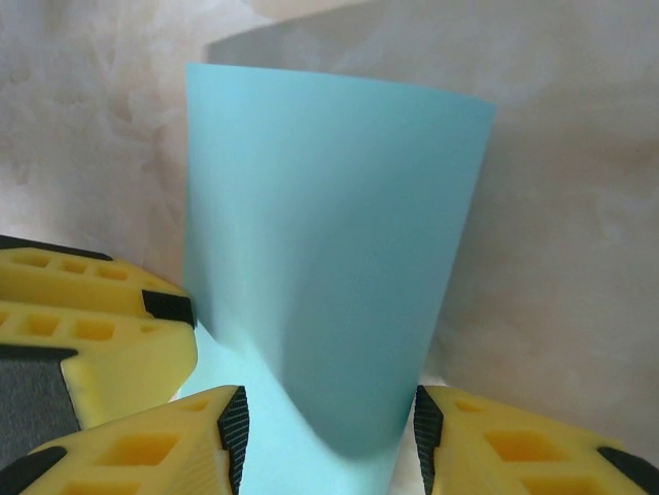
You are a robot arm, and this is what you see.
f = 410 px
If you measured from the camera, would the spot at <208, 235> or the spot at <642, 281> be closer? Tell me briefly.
The closer one is the spot at <642, 281>.
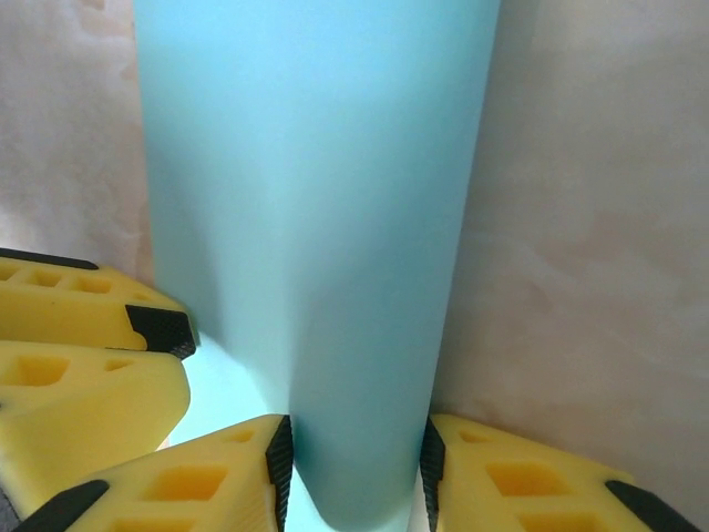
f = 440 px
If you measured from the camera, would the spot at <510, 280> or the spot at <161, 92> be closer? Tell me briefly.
The closer one is the spot at <510, 280>.
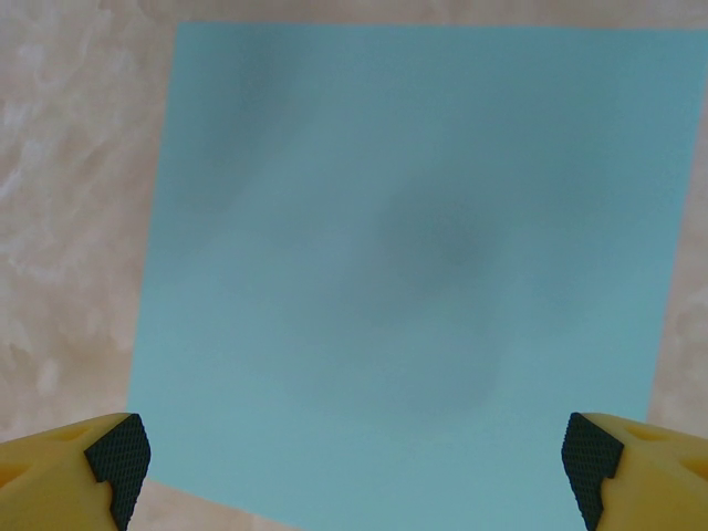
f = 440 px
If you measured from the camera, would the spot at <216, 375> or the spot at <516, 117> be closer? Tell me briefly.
The closer one is the spot at <516, 117>.
